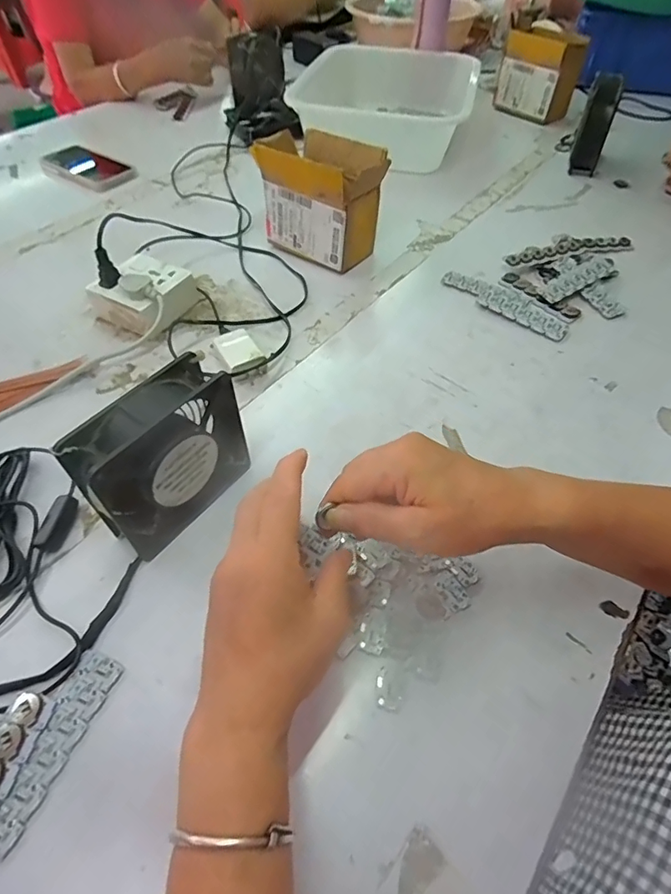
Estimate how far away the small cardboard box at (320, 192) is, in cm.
62.1
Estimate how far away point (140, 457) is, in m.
0.341
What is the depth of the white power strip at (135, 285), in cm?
56.5
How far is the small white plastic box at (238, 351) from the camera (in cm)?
51.4
